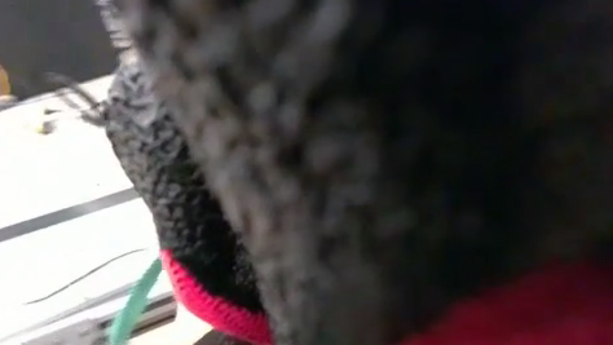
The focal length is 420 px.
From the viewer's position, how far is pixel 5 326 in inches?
48.48

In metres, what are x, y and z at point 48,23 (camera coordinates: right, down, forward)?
(-1.164, -0.669, 1.890)

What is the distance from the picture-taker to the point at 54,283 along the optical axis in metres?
1.336

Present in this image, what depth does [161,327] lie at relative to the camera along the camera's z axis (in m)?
0.350

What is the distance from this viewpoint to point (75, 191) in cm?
162.0

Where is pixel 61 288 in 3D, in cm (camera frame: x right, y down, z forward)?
(-79.9, 37.9, 132.0)

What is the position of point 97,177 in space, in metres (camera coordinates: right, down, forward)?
(-0.847, 0.022, 1.676)

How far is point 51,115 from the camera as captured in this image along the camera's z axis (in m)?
1.963

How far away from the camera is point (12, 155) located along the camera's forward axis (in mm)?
1776

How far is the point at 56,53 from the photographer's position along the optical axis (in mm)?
1975

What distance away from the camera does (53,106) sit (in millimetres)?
2006

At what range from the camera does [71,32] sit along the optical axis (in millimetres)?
1976

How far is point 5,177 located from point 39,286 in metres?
0.614

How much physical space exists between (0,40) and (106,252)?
1117mm

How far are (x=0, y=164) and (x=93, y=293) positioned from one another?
0.861m
